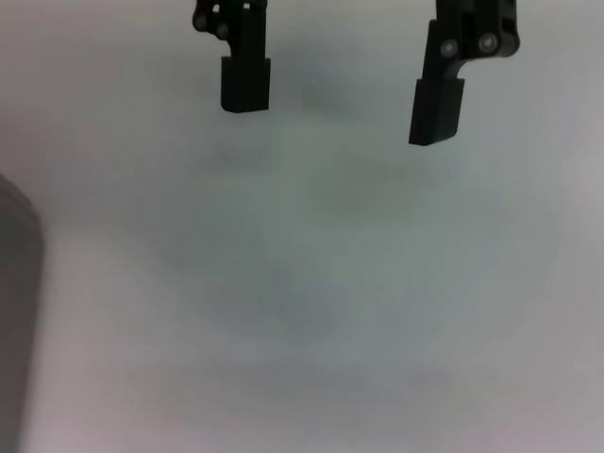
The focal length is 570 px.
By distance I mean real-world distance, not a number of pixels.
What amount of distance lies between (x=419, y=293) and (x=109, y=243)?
0.132 metres

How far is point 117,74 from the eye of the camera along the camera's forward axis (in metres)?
0.282

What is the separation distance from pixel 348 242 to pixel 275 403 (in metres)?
0.071

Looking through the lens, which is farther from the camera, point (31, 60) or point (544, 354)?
point (31, 60)

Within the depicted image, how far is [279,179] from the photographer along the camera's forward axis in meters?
0.253

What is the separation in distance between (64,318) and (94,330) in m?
0.014

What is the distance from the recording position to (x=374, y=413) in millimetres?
214

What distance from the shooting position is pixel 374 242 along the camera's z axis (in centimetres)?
23.9

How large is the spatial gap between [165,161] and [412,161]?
0.110m

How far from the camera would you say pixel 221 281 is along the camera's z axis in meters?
0.238

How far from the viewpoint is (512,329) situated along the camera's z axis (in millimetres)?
221

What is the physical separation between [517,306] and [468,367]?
0.031m

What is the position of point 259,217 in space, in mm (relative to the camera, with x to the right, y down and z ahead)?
(-16, -5, 247)

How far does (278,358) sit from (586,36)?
20.2 cm

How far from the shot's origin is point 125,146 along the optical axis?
26.6cm

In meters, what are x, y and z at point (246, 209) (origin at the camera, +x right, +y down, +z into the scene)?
(-0.021, -0.009, 0.249)

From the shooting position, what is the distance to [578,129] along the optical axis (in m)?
0.249

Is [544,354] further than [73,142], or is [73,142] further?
[73,142]

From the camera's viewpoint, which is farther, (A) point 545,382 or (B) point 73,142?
(B) point 73,142

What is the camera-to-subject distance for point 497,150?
0.249 meters

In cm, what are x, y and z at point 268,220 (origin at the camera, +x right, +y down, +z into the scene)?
(-1.2, -0.4, 24.6)
